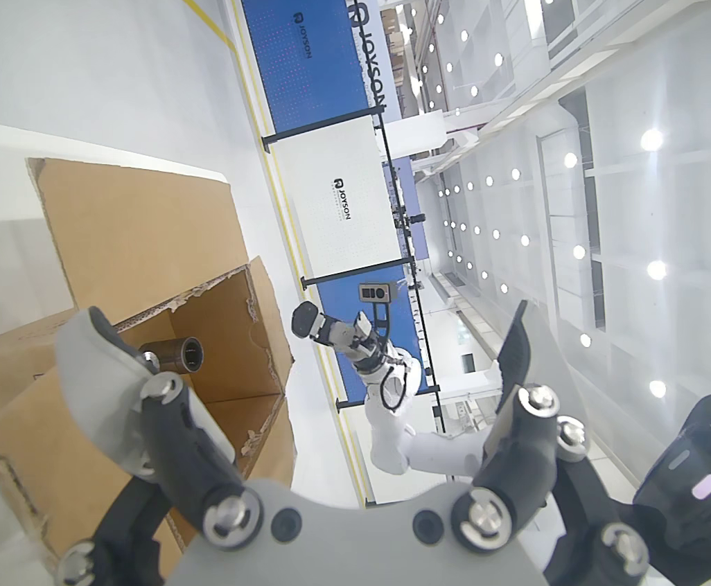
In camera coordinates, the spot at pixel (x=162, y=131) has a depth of 161 cm.
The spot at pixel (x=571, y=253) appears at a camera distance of 518 cm.
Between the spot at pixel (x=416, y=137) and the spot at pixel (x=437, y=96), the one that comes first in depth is the spot at pixel (x=416, y=137).
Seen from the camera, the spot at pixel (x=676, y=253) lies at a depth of 355 cm.
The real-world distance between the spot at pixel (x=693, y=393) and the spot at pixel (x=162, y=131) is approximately 565 cm.
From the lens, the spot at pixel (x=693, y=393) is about 359 cm away.
